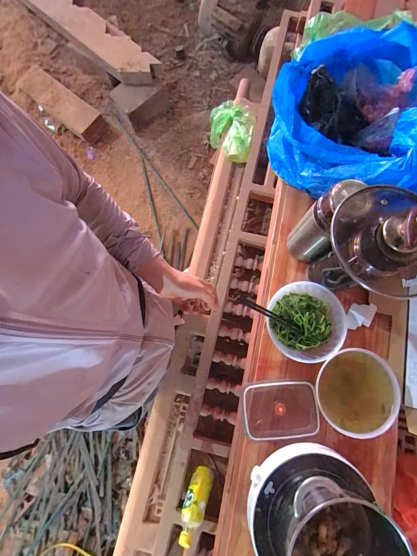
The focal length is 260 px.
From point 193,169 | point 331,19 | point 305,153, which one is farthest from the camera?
point 193,169

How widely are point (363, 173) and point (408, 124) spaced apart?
14.8cm

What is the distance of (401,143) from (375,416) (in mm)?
604

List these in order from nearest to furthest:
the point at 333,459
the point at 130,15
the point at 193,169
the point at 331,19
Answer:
the point at 333,459
the point at 331,19
the point at 193,169
the point at 130,15

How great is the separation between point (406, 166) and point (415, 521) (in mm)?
769

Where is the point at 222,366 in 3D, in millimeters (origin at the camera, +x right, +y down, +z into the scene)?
(47, 288, 853)

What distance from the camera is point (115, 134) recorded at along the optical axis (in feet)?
5.174

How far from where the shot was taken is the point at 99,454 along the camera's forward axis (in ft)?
3.852

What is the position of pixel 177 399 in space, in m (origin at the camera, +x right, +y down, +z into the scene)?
(-0.096, 0.383, 0.830)

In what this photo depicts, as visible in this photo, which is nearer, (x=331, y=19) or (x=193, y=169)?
(x=331, y=19)

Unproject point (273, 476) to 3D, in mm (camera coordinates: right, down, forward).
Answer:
(134, 407, 538)

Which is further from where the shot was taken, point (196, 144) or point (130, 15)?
point (130, 15)

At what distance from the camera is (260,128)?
104.0 centimetres

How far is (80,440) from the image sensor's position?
1.189 metres

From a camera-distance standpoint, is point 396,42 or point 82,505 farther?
point 82,505

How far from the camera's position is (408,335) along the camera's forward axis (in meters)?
0.666

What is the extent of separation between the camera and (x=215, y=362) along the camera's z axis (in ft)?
2.699

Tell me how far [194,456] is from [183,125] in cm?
167.6

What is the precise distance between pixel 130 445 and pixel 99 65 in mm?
1975

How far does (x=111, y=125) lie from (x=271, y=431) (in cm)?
175.9

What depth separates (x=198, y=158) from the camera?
157.0 cm

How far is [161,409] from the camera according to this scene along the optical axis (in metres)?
0.821

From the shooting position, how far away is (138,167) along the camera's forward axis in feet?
5.163
